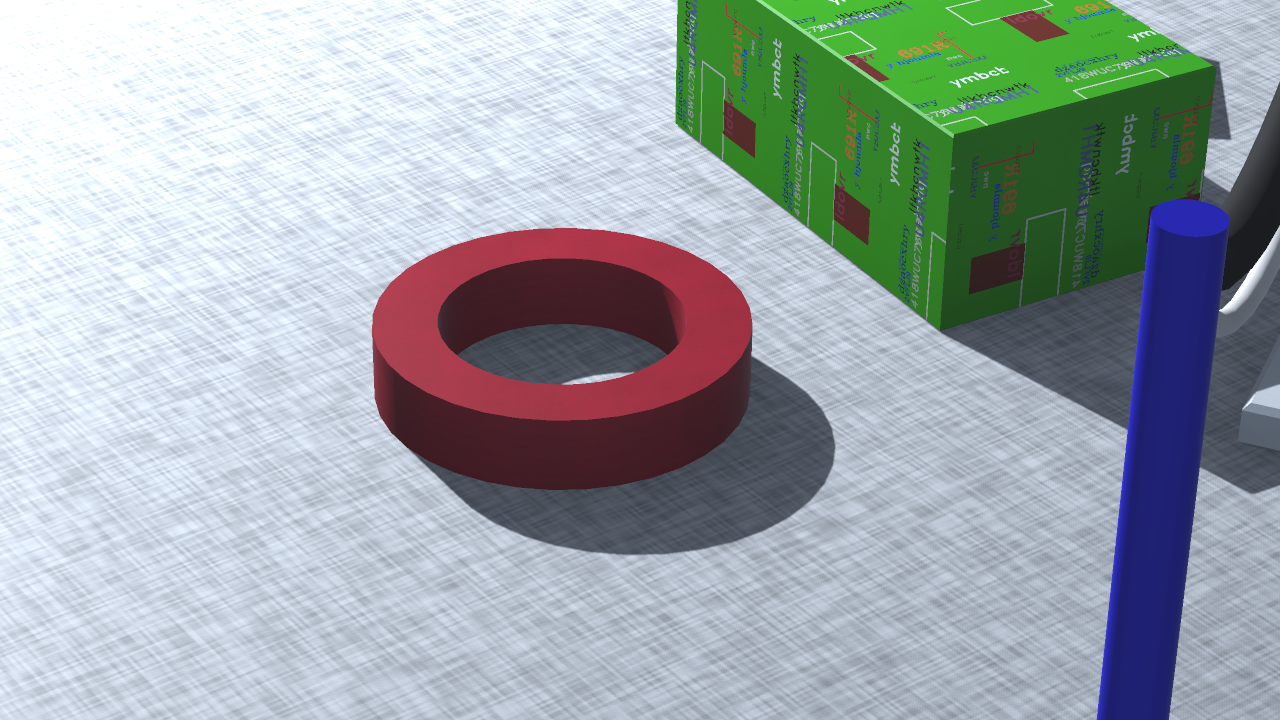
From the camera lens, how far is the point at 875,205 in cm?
101.1

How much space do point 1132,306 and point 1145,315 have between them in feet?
1.21

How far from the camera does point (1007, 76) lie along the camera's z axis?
996 mm

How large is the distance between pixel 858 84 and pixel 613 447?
0.16 metres

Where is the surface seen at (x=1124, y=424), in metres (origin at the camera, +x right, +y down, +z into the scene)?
(0.147, 0.020, 0.950)

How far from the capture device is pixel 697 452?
3.050 feet

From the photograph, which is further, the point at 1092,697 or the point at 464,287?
the point at 464,287

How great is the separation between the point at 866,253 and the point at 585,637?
22.1cm

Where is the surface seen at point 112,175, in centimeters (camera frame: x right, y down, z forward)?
(-18.2, -6.4, 108.2)

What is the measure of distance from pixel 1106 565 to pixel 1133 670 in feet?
0.66

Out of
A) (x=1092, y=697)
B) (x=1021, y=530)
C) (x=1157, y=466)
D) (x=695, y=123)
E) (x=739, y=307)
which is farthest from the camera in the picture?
(x=695, y=123)

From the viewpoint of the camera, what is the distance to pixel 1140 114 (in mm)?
997

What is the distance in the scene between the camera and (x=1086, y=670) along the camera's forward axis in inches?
33.21

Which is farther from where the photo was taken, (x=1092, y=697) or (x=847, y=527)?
(x=847, y=527)

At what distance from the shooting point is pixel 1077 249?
39.78 inches

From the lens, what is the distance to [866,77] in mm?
996

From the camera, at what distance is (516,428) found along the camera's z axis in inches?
35.69
